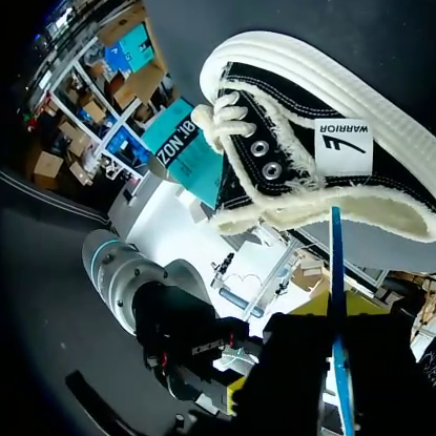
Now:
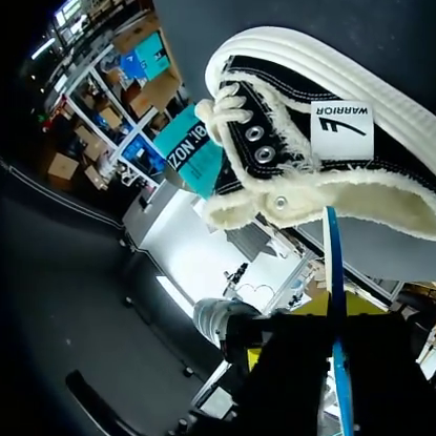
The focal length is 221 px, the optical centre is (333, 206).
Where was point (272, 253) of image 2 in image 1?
[257, 242]
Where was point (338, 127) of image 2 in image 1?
[341, 145]
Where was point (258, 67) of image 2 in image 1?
[259, 77]
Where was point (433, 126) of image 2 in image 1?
[426, 142]
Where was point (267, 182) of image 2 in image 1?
[276, 199]
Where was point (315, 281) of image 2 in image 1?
[301, 269]
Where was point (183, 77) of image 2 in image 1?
[169, 69]
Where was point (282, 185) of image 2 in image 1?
[290, 201]
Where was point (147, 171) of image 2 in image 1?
[131, 163]
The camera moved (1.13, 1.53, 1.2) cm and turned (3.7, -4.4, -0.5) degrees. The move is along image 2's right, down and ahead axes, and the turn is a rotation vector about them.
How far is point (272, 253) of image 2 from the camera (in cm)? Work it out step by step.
In image 1: (257, 242)
Lens distortion: small
With the camera's turn undone = (257, 242) rotated by (-3.7, 4.4, 0.5) degrees = (274, 255)
Shift in x = 274 − 272 = 2 px, too small to triangulate
Estimated depth ≈ 301.1 cm
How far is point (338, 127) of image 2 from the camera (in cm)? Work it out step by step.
In image 1: (341, 145)
Lens distortion: small
With the camera's turn undone = (341, 145) rotated by (-3.7, 4.4, 0.5) degrees = (358, 160)
Shift in y = 160 − 127 = 33 px
Pixels from centre = 160 − 206 = -46 px
Depth = (focal length × move down − pixels from centre × move ahead) / shift = (221 × 1.53 − (-46) × 1.2) / 33 = (338.13 − (-55.2)) / 33 = 393.33 / 33 = 11.9 cm
